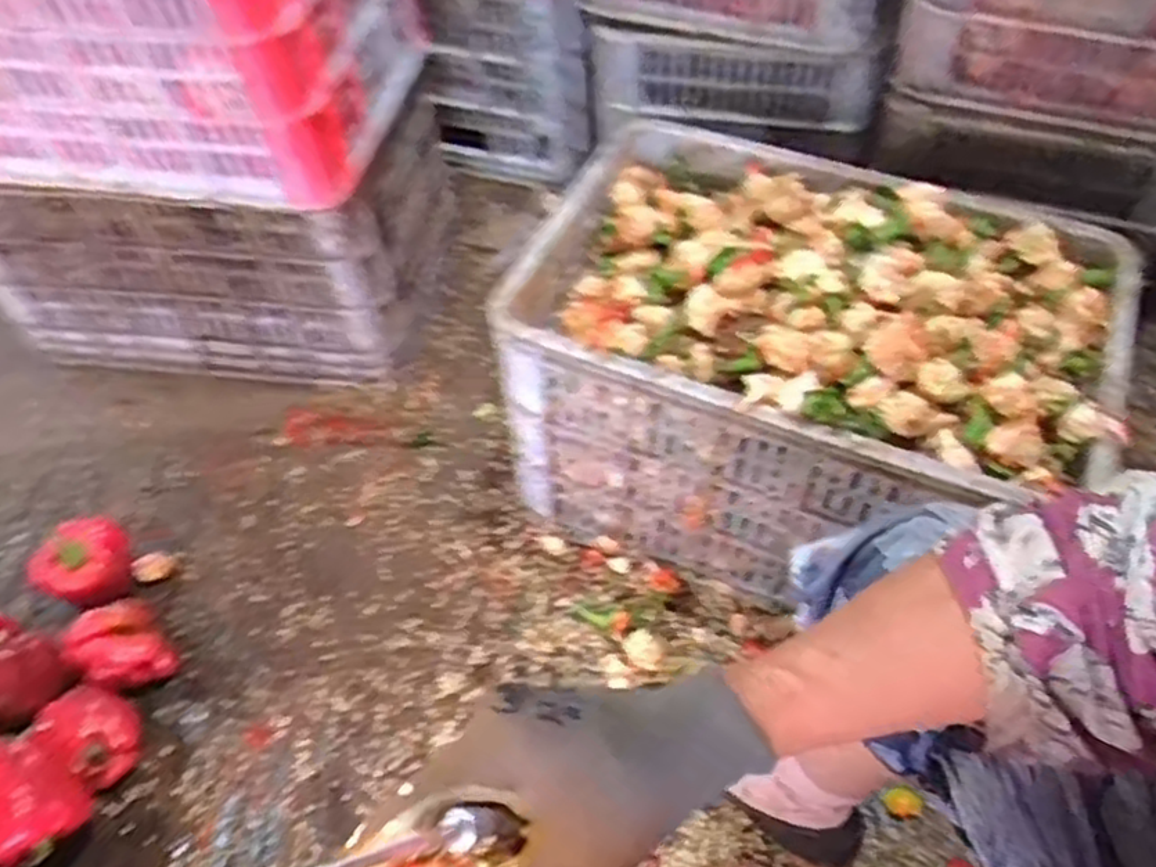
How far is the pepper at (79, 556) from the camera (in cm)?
96.5
